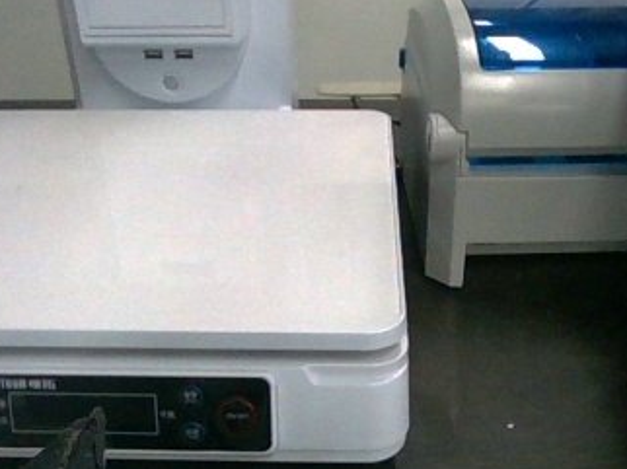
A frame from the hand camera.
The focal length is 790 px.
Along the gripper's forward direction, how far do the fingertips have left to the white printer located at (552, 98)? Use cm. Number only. 38
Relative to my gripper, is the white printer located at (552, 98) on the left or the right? right
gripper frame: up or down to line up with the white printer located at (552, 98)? down
